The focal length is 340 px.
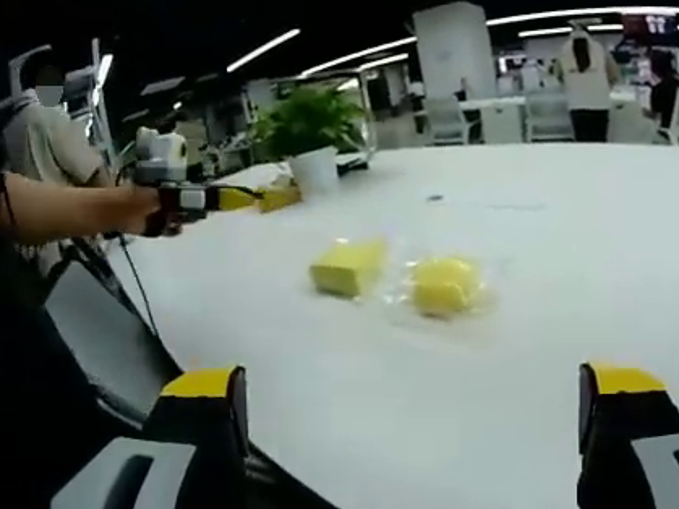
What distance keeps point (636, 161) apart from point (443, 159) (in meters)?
0.61

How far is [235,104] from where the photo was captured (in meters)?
5.30

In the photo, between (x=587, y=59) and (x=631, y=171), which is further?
(x=587, y=59)

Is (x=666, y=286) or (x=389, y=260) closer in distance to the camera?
(x=666, y=286)

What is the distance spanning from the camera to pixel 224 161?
211.62 inches

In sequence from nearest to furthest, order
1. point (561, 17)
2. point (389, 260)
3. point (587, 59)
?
point (389, 260)
point (587, 59)
point (561, 17)

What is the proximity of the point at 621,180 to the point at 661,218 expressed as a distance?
0.22m

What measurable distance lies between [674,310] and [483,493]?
26.8 cm

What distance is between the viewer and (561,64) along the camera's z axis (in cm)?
197.3

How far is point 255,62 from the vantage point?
5171mm

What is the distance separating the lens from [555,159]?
0.77 m

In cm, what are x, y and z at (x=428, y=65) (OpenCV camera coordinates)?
(136.1, -310.2, 488.2)

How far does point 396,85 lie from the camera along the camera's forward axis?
17.065 ft

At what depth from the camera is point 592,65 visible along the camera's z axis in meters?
1.77

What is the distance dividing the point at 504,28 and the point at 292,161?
18.713 feet

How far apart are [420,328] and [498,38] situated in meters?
6.16

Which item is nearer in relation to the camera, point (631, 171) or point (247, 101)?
point (631, 171)

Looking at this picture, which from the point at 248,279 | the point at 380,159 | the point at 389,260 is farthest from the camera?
the point at 380,159

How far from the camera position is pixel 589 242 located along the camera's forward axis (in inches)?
15.35

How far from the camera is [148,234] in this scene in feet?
1.41

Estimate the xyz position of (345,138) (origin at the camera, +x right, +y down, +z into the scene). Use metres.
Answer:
(0.012, -0.336, 0.964)

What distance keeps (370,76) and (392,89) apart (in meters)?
0.45

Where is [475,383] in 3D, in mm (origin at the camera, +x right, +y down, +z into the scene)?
(112, 115, 266)
